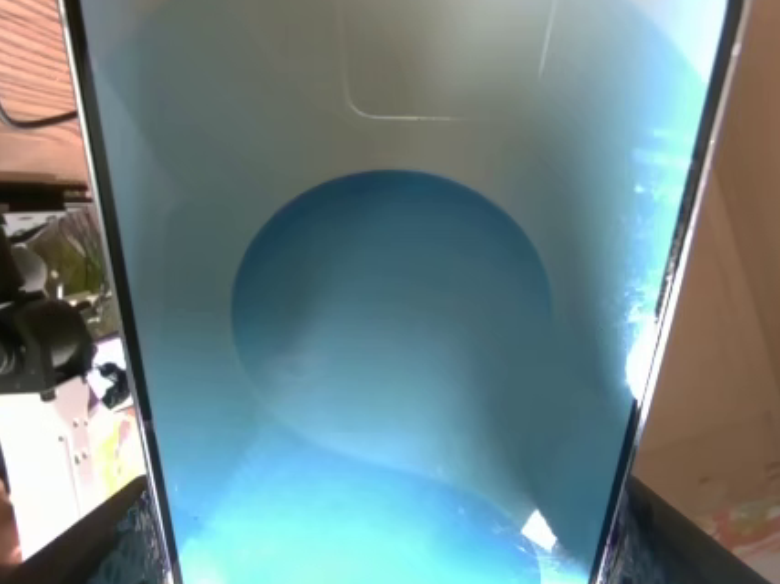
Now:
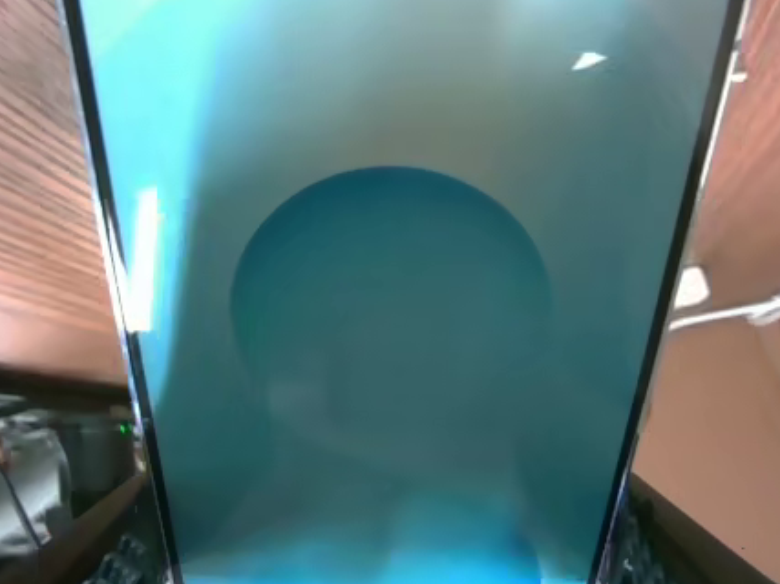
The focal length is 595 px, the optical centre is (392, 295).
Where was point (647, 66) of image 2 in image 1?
moved
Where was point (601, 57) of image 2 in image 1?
moved
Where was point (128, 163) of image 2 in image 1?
moved
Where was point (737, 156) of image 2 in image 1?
out of view
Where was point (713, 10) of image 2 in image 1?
moved
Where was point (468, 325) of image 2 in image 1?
moved
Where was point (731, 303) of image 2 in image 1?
hidden
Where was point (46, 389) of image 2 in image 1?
out of view
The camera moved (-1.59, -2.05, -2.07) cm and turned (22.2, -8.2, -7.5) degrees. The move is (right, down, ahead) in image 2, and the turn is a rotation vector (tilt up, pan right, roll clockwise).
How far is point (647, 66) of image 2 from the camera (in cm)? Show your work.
Match in image 1: it moved, so can't triangulate
Estimated depth: about 6.2 cm
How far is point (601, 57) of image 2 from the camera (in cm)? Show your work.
Match in image 1: it moved, so can't triangulate
Estimated depth: about 6.2 cm
